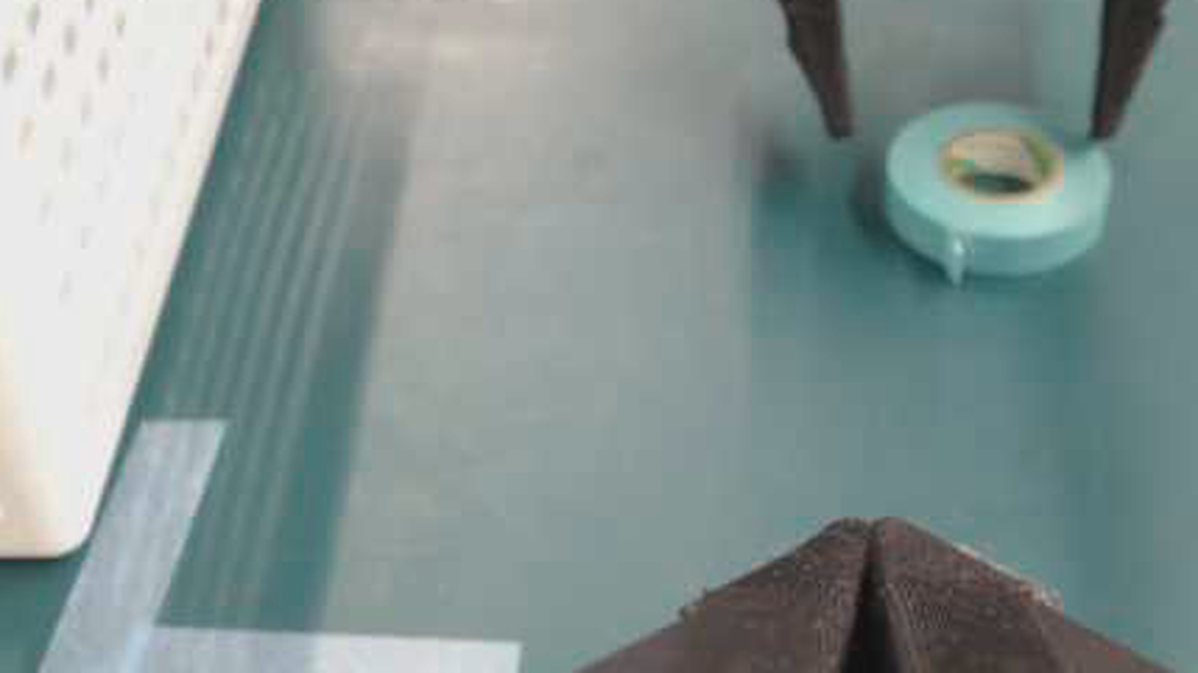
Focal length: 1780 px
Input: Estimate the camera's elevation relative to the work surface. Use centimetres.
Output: The camera is at 25.9 centimetres.
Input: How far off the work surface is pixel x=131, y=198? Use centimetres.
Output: It's 3.3 centimetres up.
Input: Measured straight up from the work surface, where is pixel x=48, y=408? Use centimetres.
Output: It's 3.8 centimetres up.
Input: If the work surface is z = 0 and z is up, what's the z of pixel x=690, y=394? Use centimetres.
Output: It's 0.0 centimetres up.
